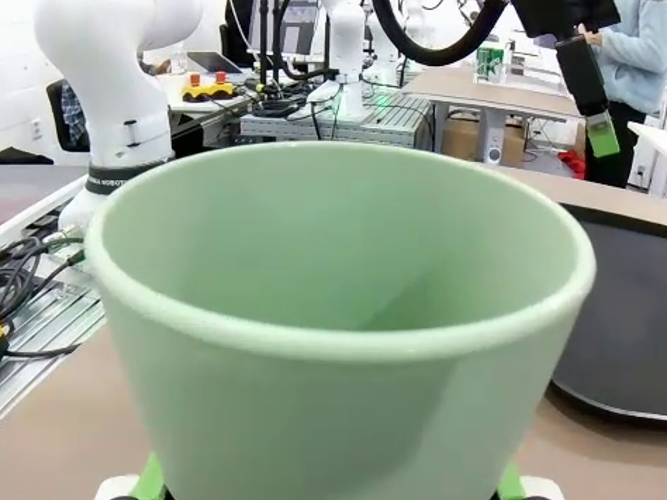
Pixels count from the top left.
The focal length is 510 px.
[request] Relative to the camera, is the point at 505,231 nearer than the point at 113,410? Yes or no?
[reply] Yes.
[request] The point at 432,365 from the point at 31,219, distance in metres?
[reply] 0.813 m.
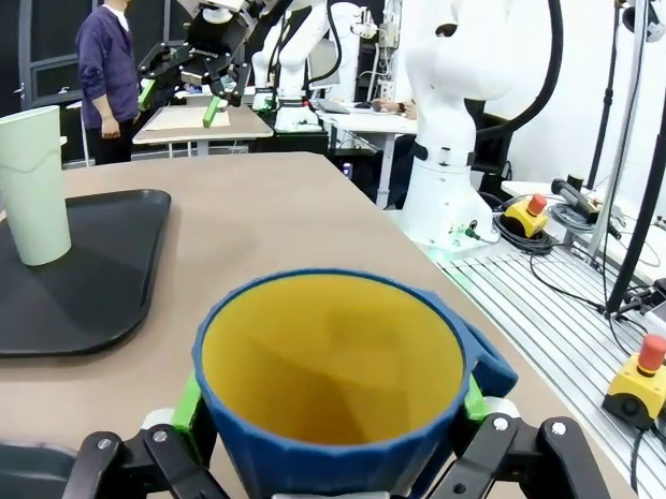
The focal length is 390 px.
[request] Relative to the camera, is the point at 442,231 nearer than the point at 215,223? Yes or no?
[reply] No.
[request] The point at 593,116 from the point at 31,75, distance in metres?
[reply] 5.458 m.
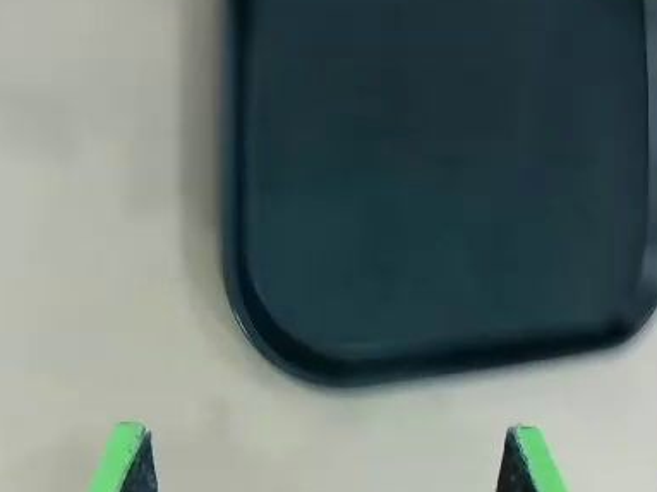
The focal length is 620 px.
[request] Relative to the camera, is the point at 548,60 nearer than the point at 120,246? Yes or no?
[reply] No.
[request] The point at 453,482 from the point at 618,292, distance in metres?
[reply] 0.144 m.
